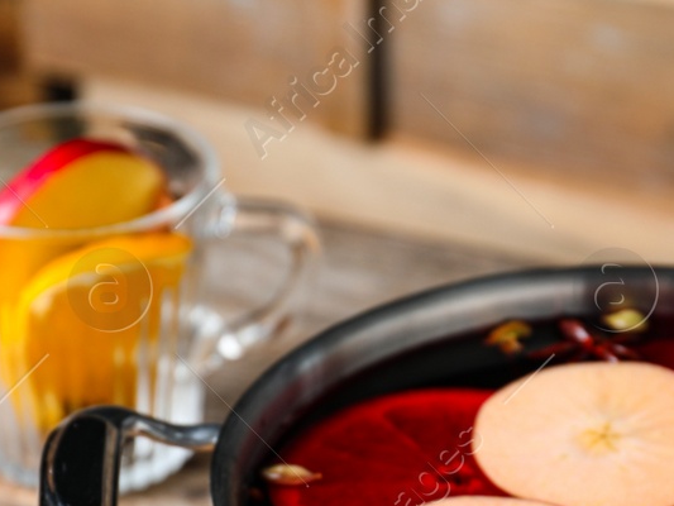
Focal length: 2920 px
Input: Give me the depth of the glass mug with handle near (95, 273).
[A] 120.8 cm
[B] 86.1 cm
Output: [B]
